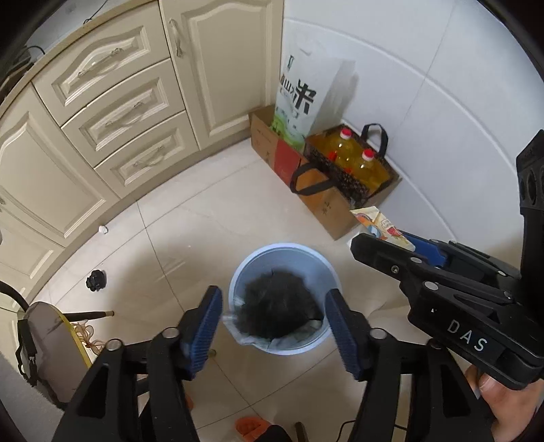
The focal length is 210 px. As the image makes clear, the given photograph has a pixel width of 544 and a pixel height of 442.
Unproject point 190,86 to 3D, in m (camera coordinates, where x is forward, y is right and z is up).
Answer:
(0.515, -0.247, 0.451)

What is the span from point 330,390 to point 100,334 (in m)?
0.897

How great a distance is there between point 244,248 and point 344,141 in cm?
48.2

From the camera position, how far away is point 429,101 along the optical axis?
371 mm

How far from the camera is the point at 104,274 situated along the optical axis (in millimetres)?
677

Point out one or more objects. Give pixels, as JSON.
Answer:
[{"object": "packet", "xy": [374, 221]}, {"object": "white sack", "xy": [299, 99]}, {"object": "cardboard box", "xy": [326, 204]}]

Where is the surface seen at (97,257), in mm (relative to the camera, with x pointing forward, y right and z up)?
(697, -742, -98)

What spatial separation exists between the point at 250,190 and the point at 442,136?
2.279 feet

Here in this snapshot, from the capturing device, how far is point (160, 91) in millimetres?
466

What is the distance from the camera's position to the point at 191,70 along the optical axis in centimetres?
46.8

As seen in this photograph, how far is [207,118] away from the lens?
0.667m

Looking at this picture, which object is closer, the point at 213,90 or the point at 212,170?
the point at 213,90

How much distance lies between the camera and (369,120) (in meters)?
0.572

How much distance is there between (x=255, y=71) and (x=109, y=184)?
0.642 metres

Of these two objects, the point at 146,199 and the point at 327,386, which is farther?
the point at 146,199

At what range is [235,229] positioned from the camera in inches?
30.10

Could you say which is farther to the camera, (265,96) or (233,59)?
(265,96)

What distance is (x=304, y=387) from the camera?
1.949ft
